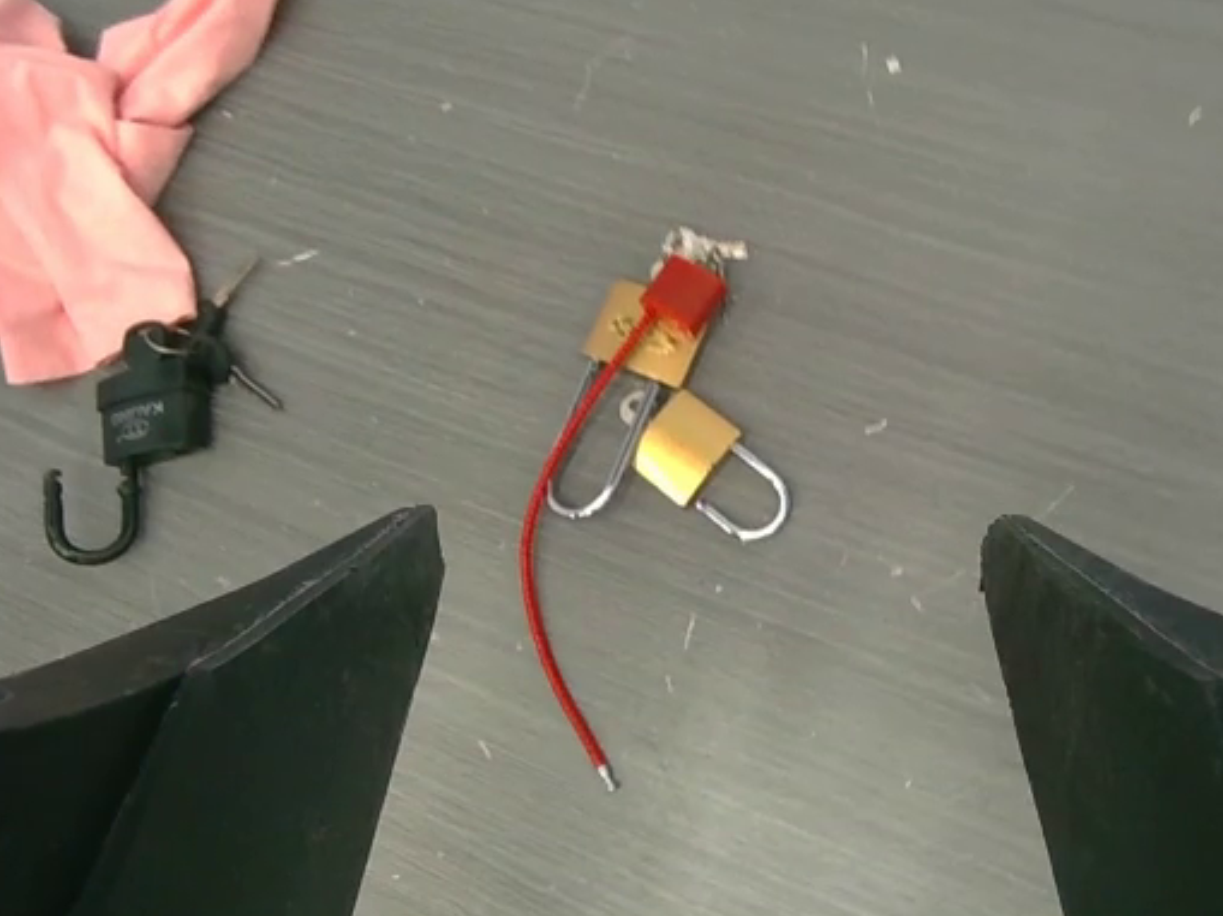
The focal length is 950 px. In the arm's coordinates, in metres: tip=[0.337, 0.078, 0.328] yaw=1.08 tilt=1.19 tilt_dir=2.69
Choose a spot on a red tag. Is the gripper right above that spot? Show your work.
Red tag: pixel (681, 292)
Going straight down, the gripper lands at: (791, 662)
Gap right in the image ≈ -0.049 m
Gap up in the image ≈ 0.177 m
Image right, in the arm's axes = (cos(yaw), sin(yaw)) = (cos(1.08), sin(1.08)) = (0.471, 0.882)
Image up, in the arm's axes = (-sin(yaw), cos(yaw)) = (-0.882, 0.471)
Move = gap right * image right + gap up * image up = -0.049 * (0.471, 0.882) + 0.177 * (-0.882, 0.471) = (-0.179, 0.040) m
Target = tip + move = (0.337, 0.078) + (-0.179, 0.040) = (0.158, 0.118) m
Length of the move = sqrt((-0.179)^2 + 0.040^2) = 0.183 m
Lined up (within 0.02 m)? 0.183 >= 0.02, so no
